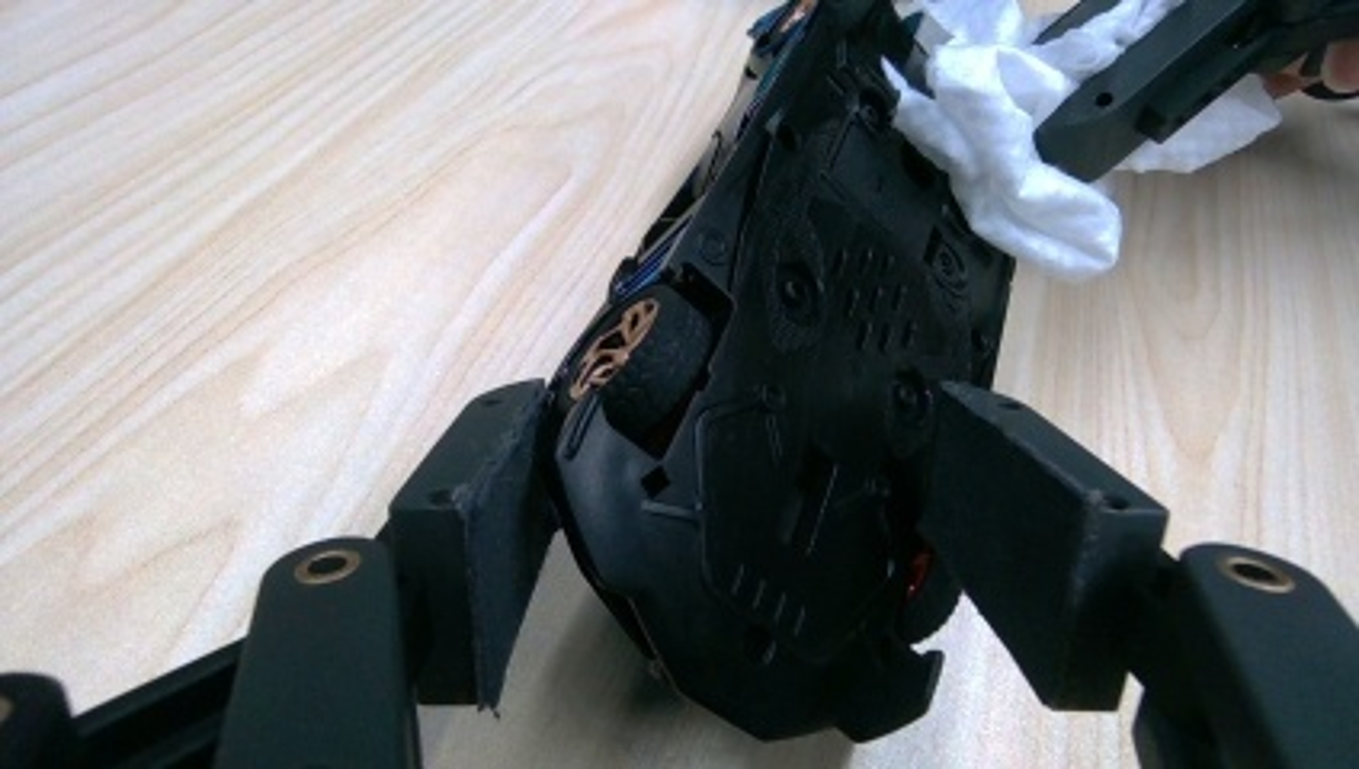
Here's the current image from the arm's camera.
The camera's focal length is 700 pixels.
(1) In the camera's image, would moving the small wheel near x=639, y=366 straight to the left head it toward the wipe near x=1001, y=78?
Solution: no
(2) As the camera sees it, on which side, left or right, is the wipe near x=1001, y=78 free to be touched without a sideways swipe also catching the small wheel near x=639, y=366?
Solution: right
(3) If you index the photo as a matrix with rows counted from the top, does the wipe near x=1001, y=78 sit in a later row than the small wheel near x=639, y=366?
Solution: no
